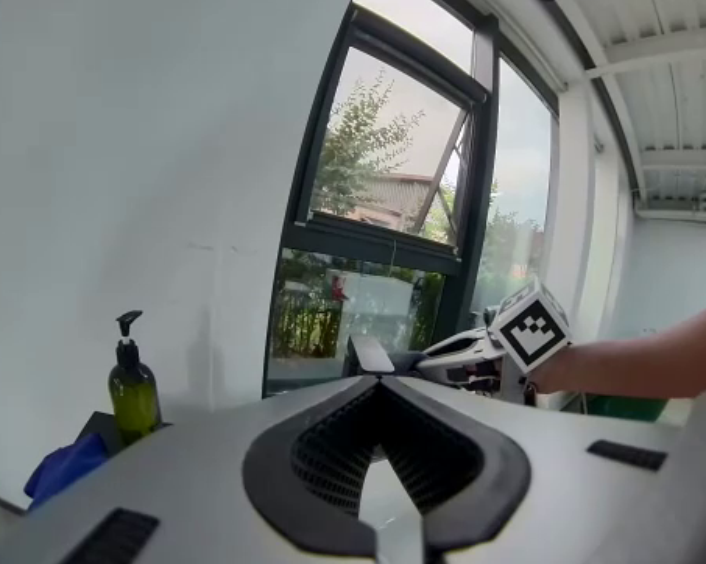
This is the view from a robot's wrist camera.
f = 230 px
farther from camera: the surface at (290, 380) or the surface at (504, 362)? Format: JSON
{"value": "surface at (290, 380)"}
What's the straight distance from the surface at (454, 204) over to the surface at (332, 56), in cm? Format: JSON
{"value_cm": 75}
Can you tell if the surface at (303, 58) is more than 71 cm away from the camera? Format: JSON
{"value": false}
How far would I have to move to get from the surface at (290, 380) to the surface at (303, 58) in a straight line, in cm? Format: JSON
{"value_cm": 102}
